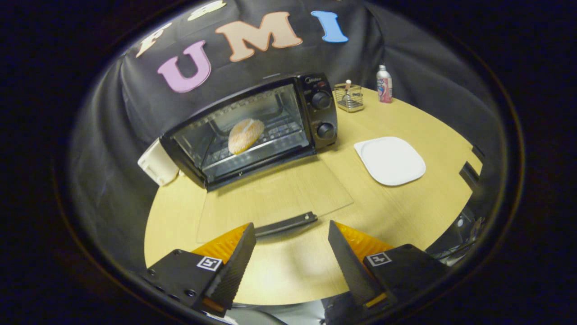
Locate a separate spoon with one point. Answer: not in this picture
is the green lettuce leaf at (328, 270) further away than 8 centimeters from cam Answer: not found
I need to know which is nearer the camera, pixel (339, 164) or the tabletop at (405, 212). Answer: tabletop at (405, 212)
